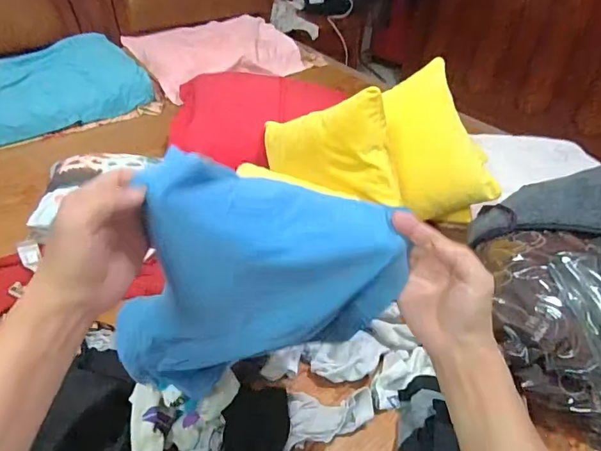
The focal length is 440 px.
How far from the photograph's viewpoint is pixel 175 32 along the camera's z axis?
5.700 ft

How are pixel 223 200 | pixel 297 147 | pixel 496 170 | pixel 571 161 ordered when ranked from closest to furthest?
1. pixel 223 200
2. pixel 297 147
3. pixel 571 161
4. pixel 496 170

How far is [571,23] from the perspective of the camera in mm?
2006

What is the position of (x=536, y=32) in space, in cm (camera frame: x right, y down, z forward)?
(113.5, -92.7, 212.4)

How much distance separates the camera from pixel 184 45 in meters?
1.66

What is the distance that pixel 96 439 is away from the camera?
2.033 ft

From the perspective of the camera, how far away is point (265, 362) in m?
0.78

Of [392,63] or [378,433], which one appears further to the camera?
[392,63]

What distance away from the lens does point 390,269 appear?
43.8 cm

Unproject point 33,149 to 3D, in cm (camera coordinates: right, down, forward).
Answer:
(-78.8, -22.4, 130.6)

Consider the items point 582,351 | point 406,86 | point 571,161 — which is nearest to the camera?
point 582,351

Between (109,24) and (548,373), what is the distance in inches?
70.50

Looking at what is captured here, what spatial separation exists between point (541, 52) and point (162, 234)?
2.36 m

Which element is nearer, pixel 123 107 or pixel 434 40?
pixel 123 107

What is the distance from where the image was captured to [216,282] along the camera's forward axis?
42.4 cm

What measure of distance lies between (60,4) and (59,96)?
522 mm

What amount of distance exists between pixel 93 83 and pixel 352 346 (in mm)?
1154

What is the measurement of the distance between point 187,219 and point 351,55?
2.46 meters

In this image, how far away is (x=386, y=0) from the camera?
237.0 centimetres

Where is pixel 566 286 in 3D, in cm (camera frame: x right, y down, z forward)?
(46.1, 10.5, 76.6)

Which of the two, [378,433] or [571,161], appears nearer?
[378,433]

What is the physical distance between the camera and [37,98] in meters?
1.31

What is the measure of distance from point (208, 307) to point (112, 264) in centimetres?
13.5
